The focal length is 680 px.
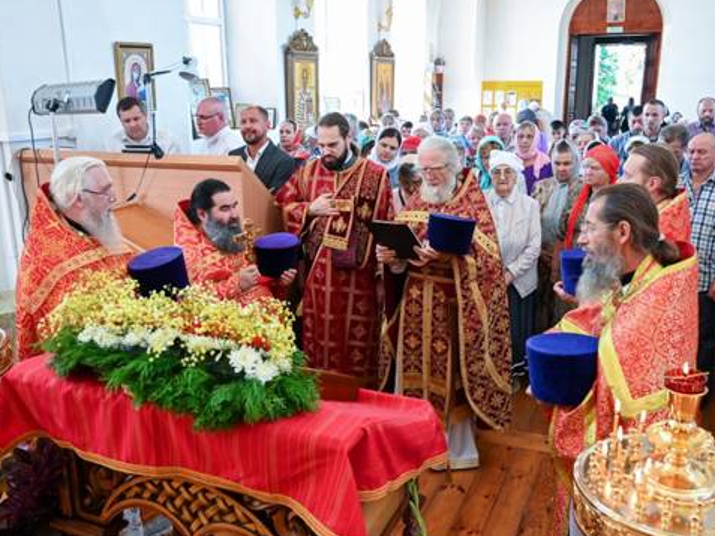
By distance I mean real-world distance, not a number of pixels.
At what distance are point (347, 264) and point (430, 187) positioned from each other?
0.65 meters

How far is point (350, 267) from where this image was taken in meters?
3.87

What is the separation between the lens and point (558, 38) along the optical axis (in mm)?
16475

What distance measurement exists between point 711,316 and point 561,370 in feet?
9.10

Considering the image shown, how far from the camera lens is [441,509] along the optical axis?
3373 millimetres

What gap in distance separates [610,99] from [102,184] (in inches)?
642

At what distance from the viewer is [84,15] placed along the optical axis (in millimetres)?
5769

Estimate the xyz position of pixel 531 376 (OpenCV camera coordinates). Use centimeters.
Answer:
(55, 35, 213)

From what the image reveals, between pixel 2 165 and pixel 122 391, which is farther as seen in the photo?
pixel 2 165

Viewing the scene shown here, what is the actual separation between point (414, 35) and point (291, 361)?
52.1 ft

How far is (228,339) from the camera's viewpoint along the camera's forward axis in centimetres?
181

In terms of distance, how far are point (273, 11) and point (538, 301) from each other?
6.70 meters

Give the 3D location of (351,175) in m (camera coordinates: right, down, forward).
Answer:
(-0.03, -0.53, 3.90)

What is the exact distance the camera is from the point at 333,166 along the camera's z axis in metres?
3.96

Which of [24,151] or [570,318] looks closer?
[570,318]

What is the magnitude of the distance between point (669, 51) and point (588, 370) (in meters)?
15.9

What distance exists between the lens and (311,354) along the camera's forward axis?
13.5 feet

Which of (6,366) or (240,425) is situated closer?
(240,425)

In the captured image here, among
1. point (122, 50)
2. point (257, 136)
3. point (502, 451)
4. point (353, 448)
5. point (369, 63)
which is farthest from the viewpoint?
point (369, 63)

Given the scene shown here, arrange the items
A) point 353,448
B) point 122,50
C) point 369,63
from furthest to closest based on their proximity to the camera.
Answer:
point 369,63 → point 122,50 → point 353,448

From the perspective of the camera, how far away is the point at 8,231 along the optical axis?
5458 millimetres

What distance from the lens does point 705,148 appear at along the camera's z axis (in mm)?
4025

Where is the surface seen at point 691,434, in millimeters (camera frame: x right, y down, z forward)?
(709, 355, 1405)
